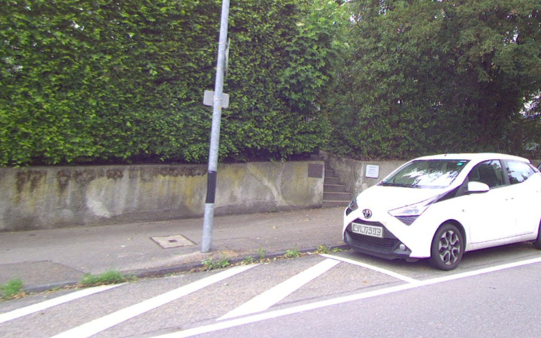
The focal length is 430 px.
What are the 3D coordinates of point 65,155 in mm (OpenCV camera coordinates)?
(-3601, -231, 7658)

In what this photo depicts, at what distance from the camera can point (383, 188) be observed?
5.86 metres

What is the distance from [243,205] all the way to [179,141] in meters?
1.99

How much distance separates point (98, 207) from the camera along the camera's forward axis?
7.86 m

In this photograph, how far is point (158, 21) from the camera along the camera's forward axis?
7.68 metres

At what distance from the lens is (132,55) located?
7.51m

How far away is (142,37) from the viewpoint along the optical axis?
24.9 ft

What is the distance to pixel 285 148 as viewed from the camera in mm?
9843

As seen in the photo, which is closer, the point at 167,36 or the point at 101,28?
the point at 101,28

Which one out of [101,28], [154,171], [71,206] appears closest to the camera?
[101,28]

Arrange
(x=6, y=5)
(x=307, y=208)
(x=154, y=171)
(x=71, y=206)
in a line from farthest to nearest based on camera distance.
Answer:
(x=307, y=208)
(x=154, y=171)
(x=71, y=206)
(x=6, y=5)

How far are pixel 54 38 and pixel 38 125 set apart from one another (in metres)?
1.37

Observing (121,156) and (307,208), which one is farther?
(307,208)

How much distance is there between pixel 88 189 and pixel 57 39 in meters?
2.51

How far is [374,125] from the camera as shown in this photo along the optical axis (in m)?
11.1

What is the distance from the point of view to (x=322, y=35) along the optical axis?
939cm

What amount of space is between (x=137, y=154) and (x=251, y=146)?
2.41 m

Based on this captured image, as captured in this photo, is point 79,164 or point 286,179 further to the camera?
point 286,179

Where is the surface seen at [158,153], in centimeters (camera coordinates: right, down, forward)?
(-217, -30, 842)

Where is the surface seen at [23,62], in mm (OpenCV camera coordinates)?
(-3822, -1578, 6636)

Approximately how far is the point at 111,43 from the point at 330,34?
181 inches

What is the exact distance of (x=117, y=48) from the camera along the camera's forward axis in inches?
289

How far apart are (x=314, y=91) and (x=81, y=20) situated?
4.96 meters
